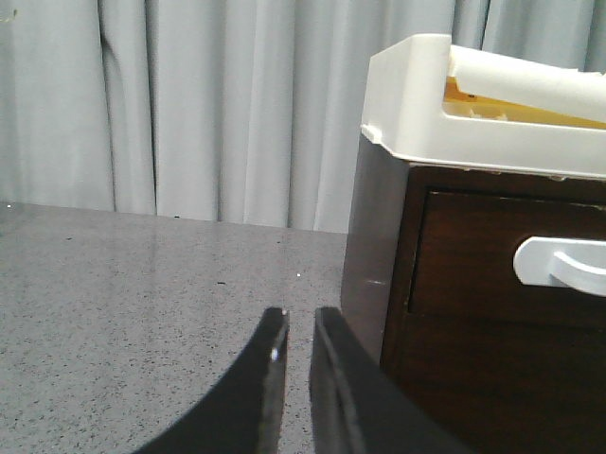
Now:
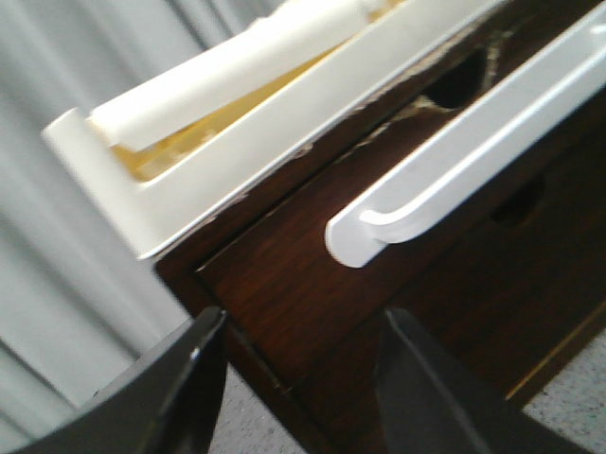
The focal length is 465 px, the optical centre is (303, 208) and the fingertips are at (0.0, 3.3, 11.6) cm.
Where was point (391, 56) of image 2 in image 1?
out of view
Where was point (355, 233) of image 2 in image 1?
[542, 258]
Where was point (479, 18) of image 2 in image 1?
out of view
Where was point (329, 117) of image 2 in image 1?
[588, 172]
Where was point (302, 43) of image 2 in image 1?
out of view
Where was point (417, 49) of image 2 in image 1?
out of view
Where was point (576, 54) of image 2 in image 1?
out of view
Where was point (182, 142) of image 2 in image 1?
[483, 107]
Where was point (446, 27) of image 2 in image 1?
out of view
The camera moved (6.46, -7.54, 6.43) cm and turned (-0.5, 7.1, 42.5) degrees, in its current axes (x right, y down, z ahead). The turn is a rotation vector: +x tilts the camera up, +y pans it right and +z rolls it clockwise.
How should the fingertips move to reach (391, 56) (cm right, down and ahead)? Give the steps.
In image 1: out of view, so can't triangulate
Estimated depth: about 23.0 cm
Right of the camera = (x - centre x) * depth / focal length = (391 - 303) * 23.0 / 465 = 4.4 cm
Down from the camera = (y - centre y) * depth / focal length = (56 - 208) * 23.0 / 465 = -7.5 cm
From the fingertips = (right, down, depth) - fingertips = (4.4, -7.5, 23.0) - (0.0, 3.3, 11.6) = (4.4, -10.8, 11.4) cm
If I closed now, would that point be between the fingertips? no
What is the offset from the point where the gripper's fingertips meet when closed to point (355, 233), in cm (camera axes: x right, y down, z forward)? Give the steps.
In image 1: (542, 258)
Lens distortion: small
With the camera's turn undone = (542, 258) rotated by (0.5, -7.1, -42.5) degrees = (449, 106)
Parallax in y = 106 - 233 = -127 px
Pixels from centre = 106 - 208 = -102 px
Depth = (focal length * move down - pixels from centre * move ahead) / parallax = (465 * (-7.54) - (-102) * 6.43) / (-127) = (-3506.1 - (-655.86)) / (-127) = -2850.24 / (-127) = 22.4 cm
Right of the camera = (x - centre x) * depth / focal length = (355 - 303) * 22.4 / 465 = 2.5 cm
Down from the camera = (y - centre y) * depth / focal length = (233 - 208) * 22.4 / 465 = 1.2 cm
From the fingertips = (right, down, depth) - fingertips = (2.5, 1.2, 22.4) - (0.0, 3.3, 11.6) = (2.5, -2.1, 10.8) cm
If I closed now, would that point be between the fingertips? no
